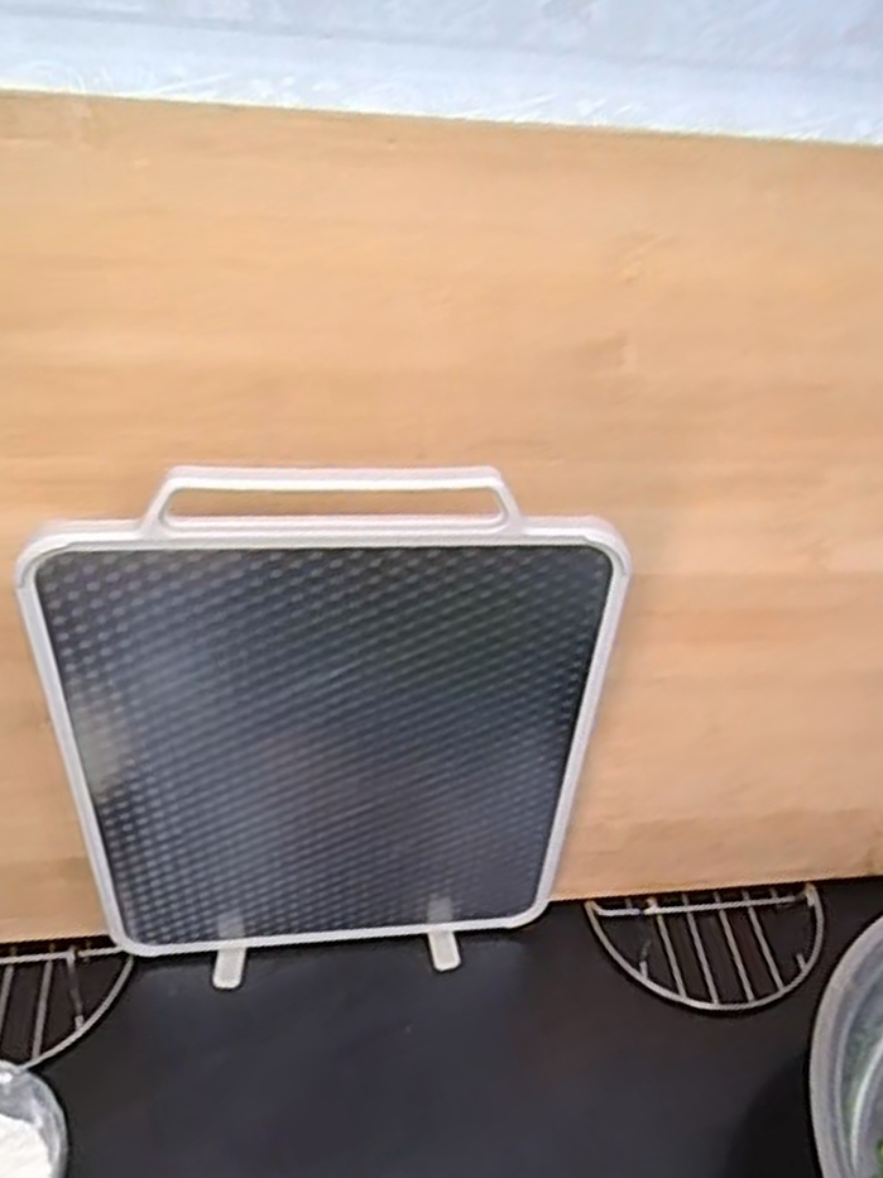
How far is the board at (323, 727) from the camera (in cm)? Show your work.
Edges: (14, 581), (632, 581)
Actual span ≈ 34.9 cm
Span in the image = 632 − 14 = 618 px
Focal length ≈ 1010 px
Depth = focal length × actual span ÷ span in the image = 1010 × 34.9 ÷ 618 = 57.0 cm
